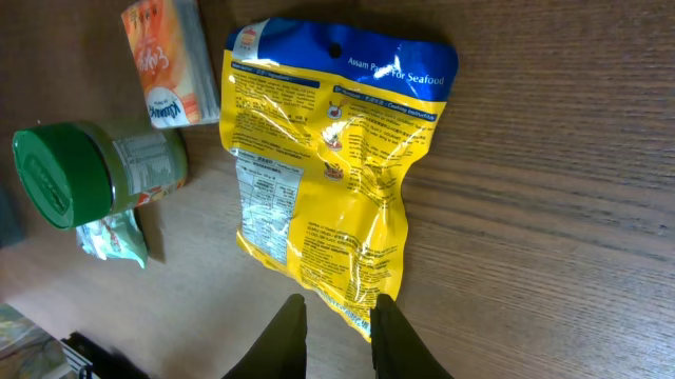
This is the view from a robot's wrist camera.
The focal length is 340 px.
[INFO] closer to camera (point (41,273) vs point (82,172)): point (82,172)
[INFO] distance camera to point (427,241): 18.4 cm
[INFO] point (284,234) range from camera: 20.1 cm
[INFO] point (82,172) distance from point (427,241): 20.2 cm
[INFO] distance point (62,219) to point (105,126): 6.4 cm
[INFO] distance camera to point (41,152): 19.8 cm
